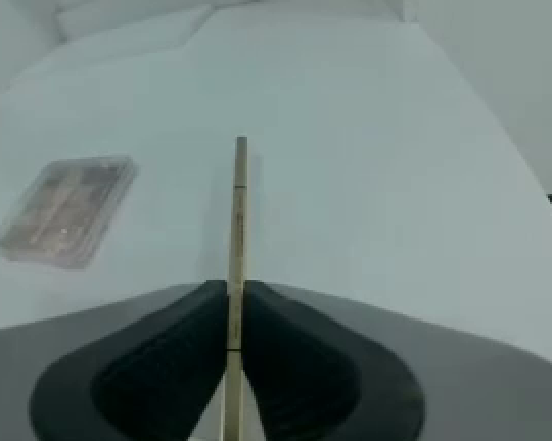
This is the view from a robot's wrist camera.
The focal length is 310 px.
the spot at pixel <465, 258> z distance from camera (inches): 5
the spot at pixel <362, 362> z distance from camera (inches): 3
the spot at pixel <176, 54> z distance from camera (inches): 13
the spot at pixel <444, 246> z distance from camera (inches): 5
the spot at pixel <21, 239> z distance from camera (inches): 7
